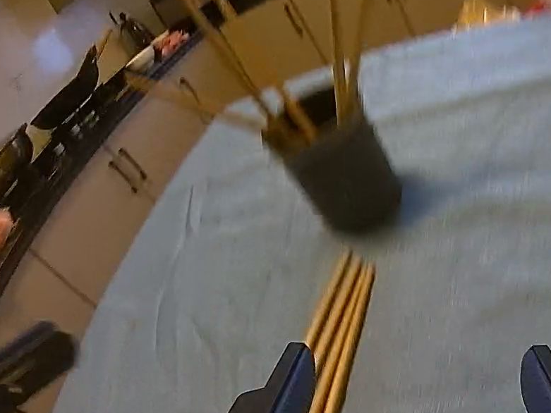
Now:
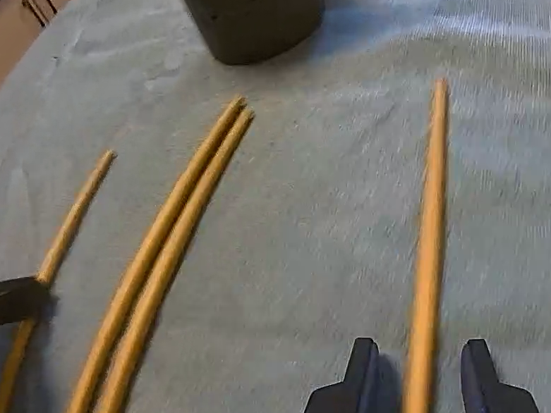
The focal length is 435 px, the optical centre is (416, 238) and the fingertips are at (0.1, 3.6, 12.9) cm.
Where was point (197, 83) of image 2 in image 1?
[322, 248]
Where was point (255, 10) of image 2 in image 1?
[357, 199]
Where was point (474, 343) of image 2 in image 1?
[538, 349]
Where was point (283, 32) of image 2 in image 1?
[377, 211]
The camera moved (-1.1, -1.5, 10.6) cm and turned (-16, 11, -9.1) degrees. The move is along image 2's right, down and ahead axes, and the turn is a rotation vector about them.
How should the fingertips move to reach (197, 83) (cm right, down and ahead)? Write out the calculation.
In image 1: (322, 248)
Lens distortion: too large to triangulate
Estimated depth ≈ 20.6 cm
Right of the camera ≈ -12.0 cm
Down from the camera ≈ -8.6 cm
From the fingertips = (right, down, depth) - fingertips = (-12.0, -8.6, 20.6) - (0.1, 3.6, 12.9) = (-12.1, -12.2, 7.7) cm
Between the fingers? no
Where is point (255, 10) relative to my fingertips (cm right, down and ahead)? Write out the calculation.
In image 1: (357, 199)
Lens distortion: too large to triangulate
Estimated depth ≈ 17.9 cm
Right of the camera ≈ -7.8 cm
Down from the camera ≈ -11.1 cm
From the fingertips = (right, down, depth) - fingertips = (-7.8, -11.1, 17.9) - (0.1, 3.6, 12.9) = (-7.9, -14.7, 5.0) cm
Between the fingers? no
